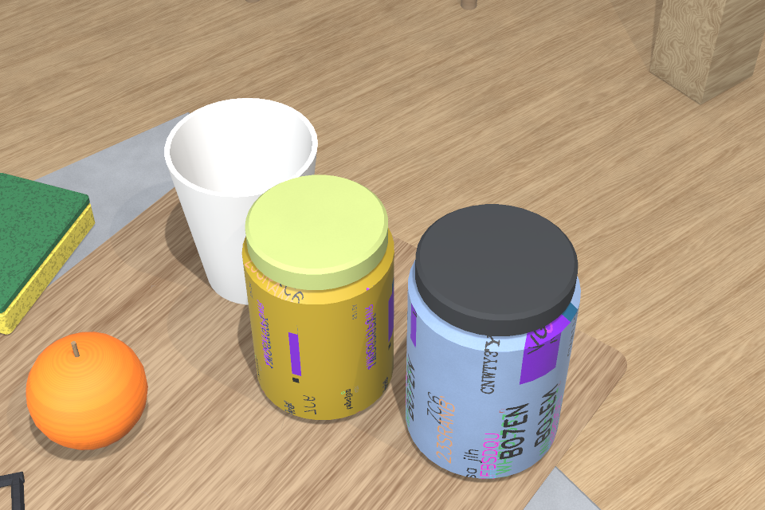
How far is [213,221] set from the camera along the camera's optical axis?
0.642m

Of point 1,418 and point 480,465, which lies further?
point 1,418

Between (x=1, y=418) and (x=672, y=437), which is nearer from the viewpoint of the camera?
(x=1, y=418)

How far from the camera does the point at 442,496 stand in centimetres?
60.7

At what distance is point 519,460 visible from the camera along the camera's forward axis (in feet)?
1.973

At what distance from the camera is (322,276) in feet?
1.829

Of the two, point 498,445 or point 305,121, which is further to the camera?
point 305,121

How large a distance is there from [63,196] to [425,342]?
0.295 metres

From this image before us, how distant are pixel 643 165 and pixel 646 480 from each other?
559 millimetres

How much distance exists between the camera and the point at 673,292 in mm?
1552

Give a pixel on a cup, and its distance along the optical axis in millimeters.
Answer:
(234, 164), 704 millimeters

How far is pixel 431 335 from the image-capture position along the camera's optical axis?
0.547m

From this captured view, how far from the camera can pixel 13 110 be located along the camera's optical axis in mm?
1829

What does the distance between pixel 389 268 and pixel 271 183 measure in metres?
0.155

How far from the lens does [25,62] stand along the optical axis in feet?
6.290

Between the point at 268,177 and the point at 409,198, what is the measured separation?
981mm

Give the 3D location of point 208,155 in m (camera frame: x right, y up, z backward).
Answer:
(-0.103, 0.059, -0.691)

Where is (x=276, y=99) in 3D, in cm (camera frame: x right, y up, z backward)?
(-16.9, 24.7, -184.7)
